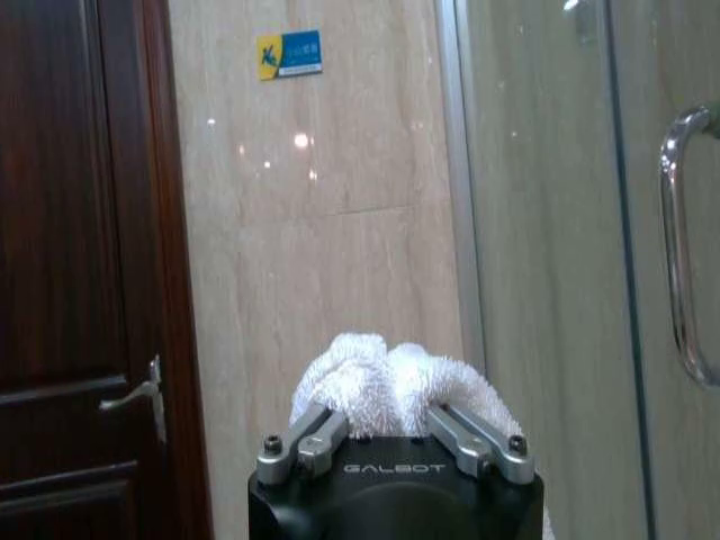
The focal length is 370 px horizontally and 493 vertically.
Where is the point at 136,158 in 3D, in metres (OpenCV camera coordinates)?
(-0.472, -0.182, 0.759)

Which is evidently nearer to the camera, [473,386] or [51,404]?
[473,386]

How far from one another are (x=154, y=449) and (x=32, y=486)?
25.2cm

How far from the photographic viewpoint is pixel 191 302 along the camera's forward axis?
667 millimetres

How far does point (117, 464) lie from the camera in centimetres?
75.9

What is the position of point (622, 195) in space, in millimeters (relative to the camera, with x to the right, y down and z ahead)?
(234, -53, 327)

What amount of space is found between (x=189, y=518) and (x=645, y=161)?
762mm

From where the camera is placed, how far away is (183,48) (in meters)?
0.678

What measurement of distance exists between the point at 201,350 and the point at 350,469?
0.626 m

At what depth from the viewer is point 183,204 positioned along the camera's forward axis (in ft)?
2.187

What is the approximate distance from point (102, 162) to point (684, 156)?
0.926 metres

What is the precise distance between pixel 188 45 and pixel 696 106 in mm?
739

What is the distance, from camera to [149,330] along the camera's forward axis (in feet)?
2.501

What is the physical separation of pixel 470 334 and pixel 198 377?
49.8 cm

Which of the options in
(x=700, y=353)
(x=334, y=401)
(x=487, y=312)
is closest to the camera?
(x=334, y=401)

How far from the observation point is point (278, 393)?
0.676m

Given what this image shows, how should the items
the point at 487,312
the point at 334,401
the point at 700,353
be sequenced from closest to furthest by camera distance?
the point at 334,401
the point at 700,353
the point at 487,312

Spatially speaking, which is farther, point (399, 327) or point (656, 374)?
point (399, 327)

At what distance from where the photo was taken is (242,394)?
2.211 feet

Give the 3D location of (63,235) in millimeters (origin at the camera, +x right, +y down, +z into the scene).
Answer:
(-622, -60, 756)

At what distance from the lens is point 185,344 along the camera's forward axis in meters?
0.653

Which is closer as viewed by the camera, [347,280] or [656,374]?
[656,374]

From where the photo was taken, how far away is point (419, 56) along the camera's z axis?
2.282ft
